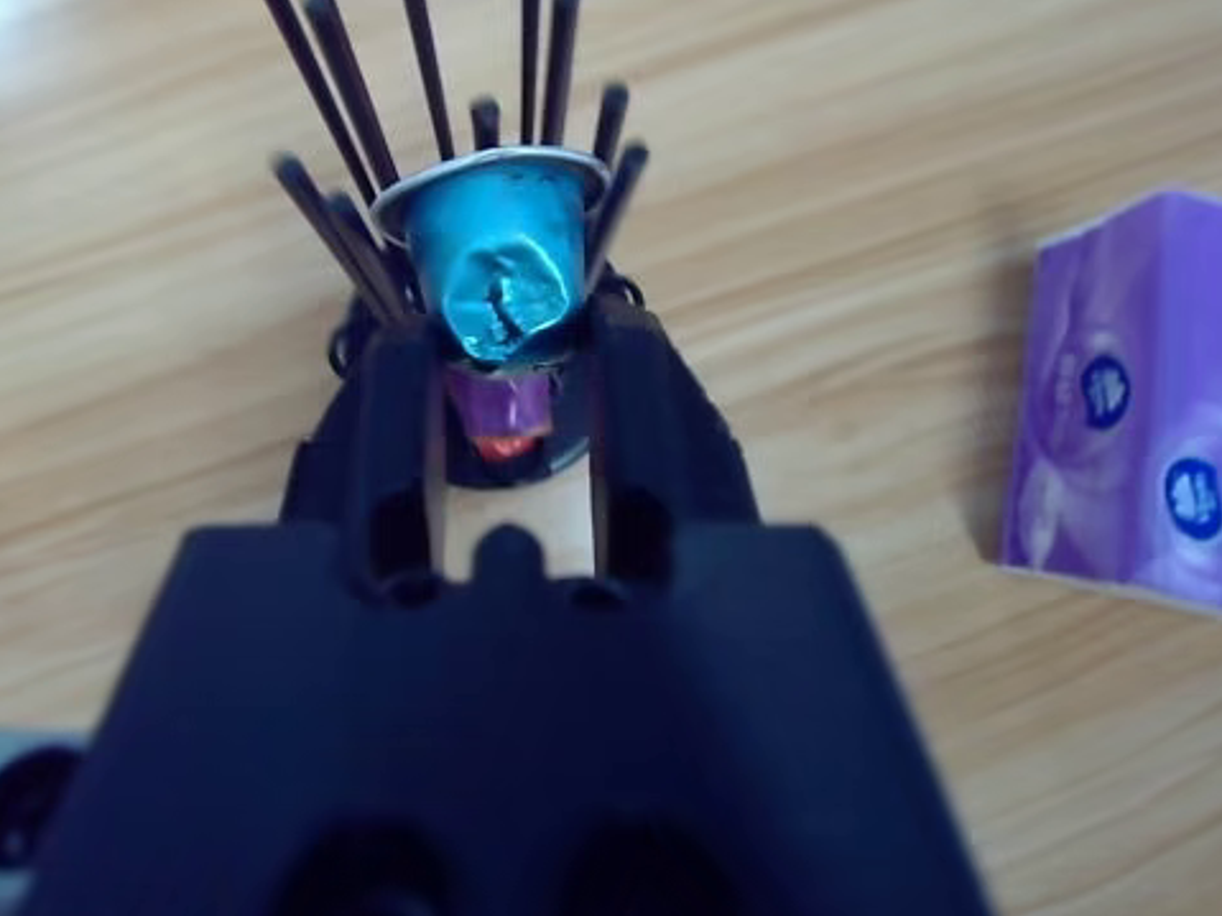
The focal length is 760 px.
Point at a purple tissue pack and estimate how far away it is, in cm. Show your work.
Location: (1172, 404)
Edges: (1147, 592), (1193, 194)
Apparent size = √((1193 - 1147)² + (592 - 194)²) = 401 px
Actual size ≈ 12.0 cm
Distance = focal length × actual size / apparent size = 760 × 12.0 / 401 = 22.7 cm
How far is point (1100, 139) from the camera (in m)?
0.30
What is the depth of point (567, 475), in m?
0.28
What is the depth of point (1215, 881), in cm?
25.4
